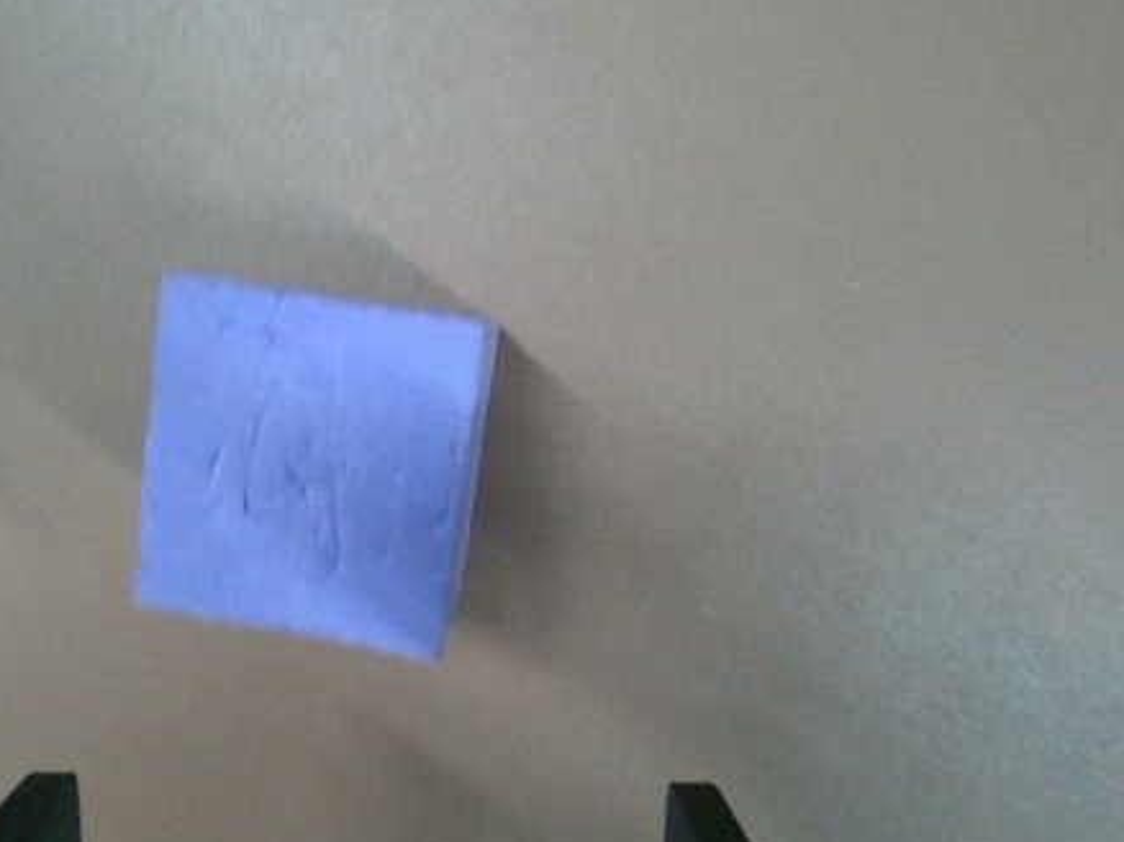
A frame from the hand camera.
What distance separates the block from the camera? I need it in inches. about 7.0 inches
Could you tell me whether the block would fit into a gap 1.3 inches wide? no
